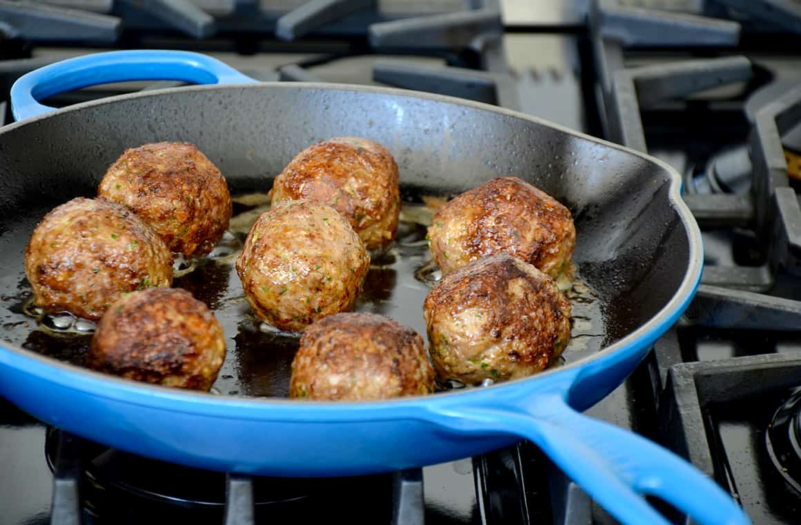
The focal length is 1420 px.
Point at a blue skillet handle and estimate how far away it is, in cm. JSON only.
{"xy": [116, 74], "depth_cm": 62.4}
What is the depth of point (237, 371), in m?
0.516
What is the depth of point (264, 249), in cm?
52.4
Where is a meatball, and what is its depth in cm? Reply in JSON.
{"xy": [94, 256], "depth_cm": 51.1}
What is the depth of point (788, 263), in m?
0.593
